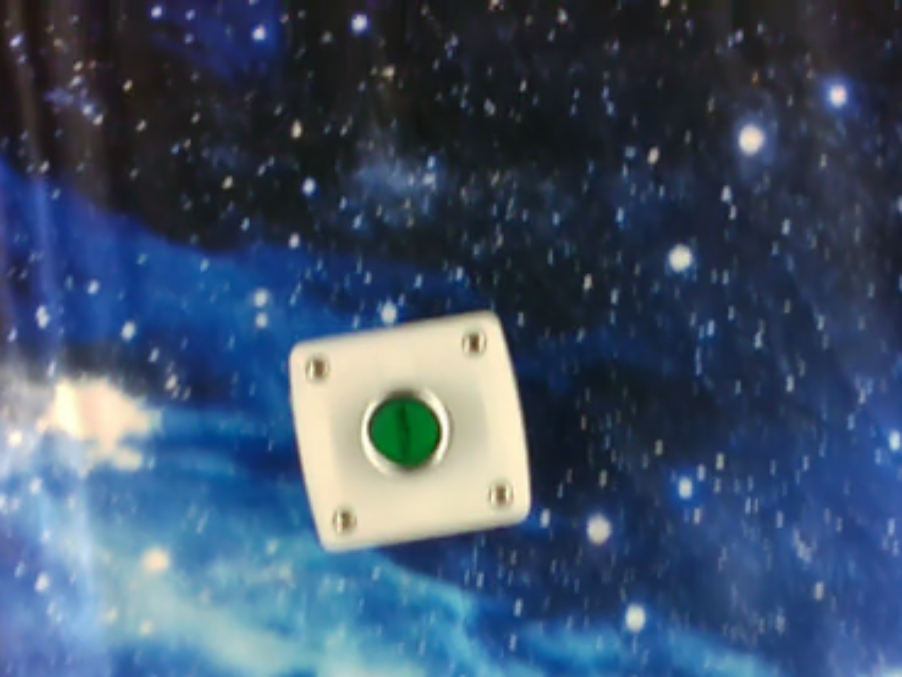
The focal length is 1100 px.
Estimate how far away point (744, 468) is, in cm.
44.1
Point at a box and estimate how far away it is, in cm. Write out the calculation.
Location: (453, 367)
Endpoints: (298, 451), (522, 413)
Size in the image = √((522 − 298)² + (451 − 413)²) = 227 px
Physical size ≈ 7.7 cm
Depth = focal length × physical size / size in the image = 1100 × 7.7 / 227 = 37.3 cm
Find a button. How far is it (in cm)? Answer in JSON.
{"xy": [402, 428], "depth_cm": 36.2}
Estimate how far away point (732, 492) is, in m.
0.44
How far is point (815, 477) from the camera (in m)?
0.44
